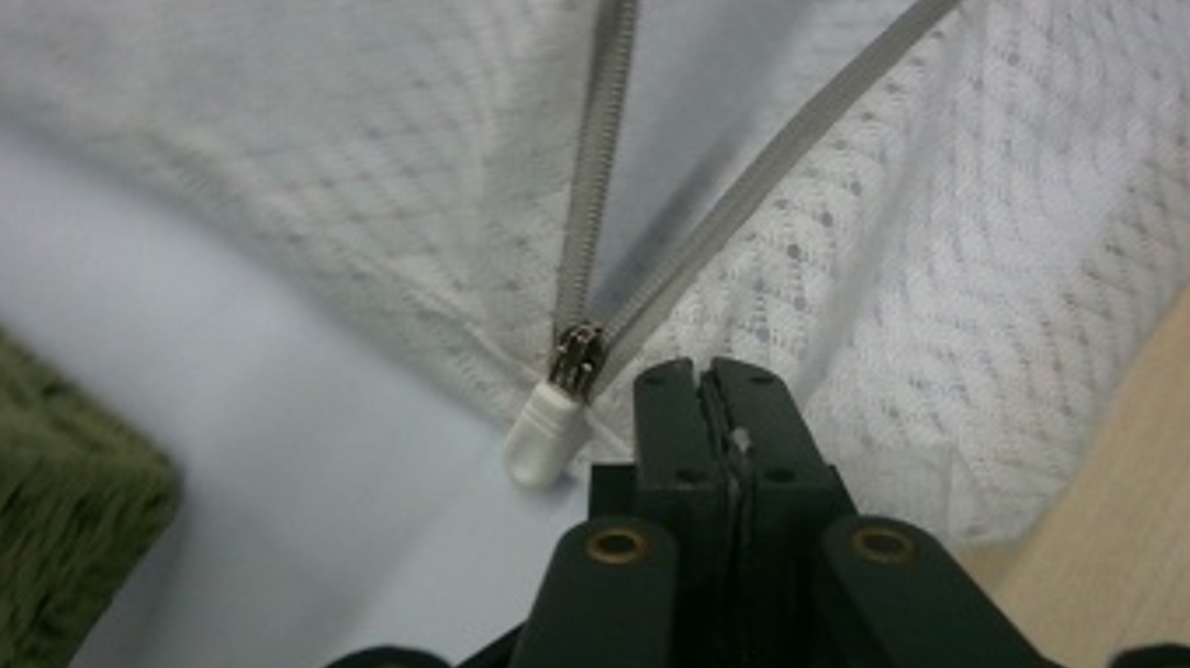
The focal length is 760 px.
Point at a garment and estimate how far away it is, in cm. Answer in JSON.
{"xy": [344, 92], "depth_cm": 13.5}
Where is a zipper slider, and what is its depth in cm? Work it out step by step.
Location: (551, 431)
Endpoints: (524, 483), (601, 329)
Apparent span = √((601 − 524)² + (483 − 329)²) = 172 px
True span ≈ 2.8 cm
Depth = focal length × true span / apparent span = 760 × 2.8 / 172 = 12.4 cm
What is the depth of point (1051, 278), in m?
0.12
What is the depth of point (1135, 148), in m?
0.13
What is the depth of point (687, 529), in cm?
7.7
